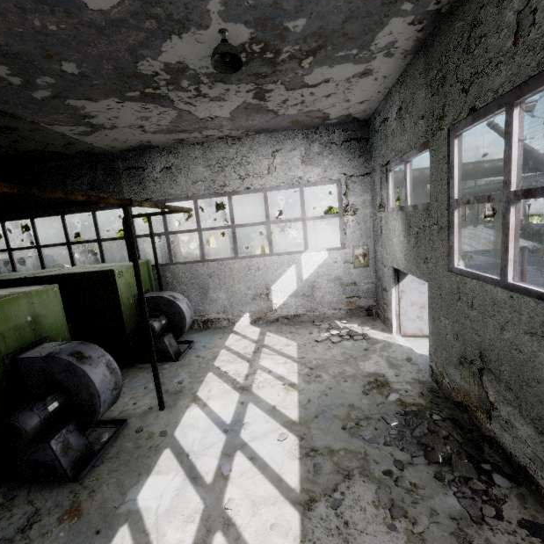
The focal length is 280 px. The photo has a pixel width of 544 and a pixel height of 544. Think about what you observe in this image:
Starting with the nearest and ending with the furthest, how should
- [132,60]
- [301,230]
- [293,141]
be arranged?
[132,60]
[293,141]
[301,230]

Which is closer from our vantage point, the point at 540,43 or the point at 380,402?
the point at 540,43

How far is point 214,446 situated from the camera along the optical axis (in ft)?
16.5

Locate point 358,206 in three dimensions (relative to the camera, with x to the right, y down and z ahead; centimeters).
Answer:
(304, -233, 993)

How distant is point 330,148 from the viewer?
966 cm

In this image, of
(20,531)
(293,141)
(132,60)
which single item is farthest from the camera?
(293,141)

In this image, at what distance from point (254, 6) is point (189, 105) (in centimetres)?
345

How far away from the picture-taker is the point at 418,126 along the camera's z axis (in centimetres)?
585

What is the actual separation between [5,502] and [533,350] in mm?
7784

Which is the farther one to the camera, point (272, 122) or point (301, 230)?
point (301, 230)

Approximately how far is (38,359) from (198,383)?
11.2 feet

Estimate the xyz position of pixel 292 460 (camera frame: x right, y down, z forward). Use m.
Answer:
(0.33, 3.05, 4.59)

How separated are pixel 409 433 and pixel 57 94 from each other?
947 cm

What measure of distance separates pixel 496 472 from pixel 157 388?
6.05m

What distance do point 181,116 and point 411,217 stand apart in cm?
653

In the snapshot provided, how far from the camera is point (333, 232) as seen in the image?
6406 centimetres

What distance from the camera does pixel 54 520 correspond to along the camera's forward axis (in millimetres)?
3982

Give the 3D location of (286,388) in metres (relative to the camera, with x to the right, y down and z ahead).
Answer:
(0.33, 2.71, 6.56)

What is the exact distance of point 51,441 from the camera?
4528 mm

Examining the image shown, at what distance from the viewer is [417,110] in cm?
583

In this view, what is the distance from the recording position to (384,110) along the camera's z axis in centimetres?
778

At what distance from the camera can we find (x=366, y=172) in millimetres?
9715

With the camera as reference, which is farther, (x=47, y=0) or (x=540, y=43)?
(x=47, y=0)
